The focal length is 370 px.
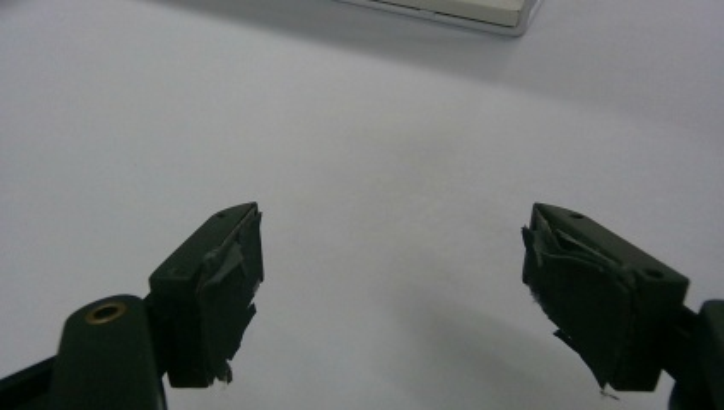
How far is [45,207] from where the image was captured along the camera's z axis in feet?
0.63

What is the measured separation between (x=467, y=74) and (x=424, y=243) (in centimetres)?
10.7

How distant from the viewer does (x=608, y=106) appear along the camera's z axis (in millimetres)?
182

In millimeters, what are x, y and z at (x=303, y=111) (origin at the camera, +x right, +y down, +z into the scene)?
(-32, -52, 207)

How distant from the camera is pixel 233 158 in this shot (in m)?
0.20

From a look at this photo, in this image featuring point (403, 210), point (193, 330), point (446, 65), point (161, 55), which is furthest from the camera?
point (161, 55)

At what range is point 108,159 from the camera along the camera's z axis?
0.21m

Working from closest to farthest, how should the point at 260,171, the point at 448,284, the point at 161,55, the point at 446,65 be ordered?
the point at 448,284
the point at 260,171
the point at 446,65
the point at 161,55

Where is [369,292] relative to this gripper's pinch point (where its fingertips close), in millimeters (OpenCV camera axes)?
(-6, 29, 36)

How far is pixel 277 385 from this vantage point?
134mm

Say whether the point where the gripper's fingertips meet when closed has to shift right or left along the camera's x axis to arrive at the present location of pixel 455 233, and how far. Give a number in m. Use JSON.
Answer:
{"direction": "right", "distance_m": 0.031}

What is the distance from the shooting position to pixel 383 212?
0.17m

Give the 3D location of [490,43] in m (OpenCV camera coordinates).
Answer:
(0.076, -0.094, 0.217)

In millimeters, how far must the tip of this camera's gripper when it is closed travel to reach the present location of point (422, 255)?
47

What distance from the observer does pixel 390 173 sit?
0.18 m

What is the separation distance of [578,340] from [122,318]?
8.8 cm

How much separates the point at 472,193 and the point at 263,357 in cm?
11.0

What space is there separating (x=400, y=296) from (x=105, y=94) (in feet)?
0.75

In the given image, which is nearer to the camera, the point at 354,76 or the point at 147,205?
the point at 147,205

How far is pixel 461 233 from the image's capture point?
0.513ft

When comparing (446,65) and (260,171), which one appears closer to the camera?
(260,171)

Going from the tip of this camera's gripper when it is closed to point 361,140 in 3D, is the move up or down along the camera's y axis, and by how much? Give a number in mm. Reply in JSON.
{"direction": "up", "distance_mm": 39}

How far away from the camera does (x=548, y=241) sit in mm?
84

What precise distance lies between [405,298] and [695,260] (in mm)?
110

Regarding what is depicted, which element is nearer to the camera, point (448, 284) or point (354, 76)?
point (448, 284)

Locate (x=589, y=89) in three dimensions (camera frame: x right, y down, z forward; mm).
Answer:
(117, -59, 189)

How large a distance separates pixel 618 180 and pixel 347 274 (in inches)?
4.88
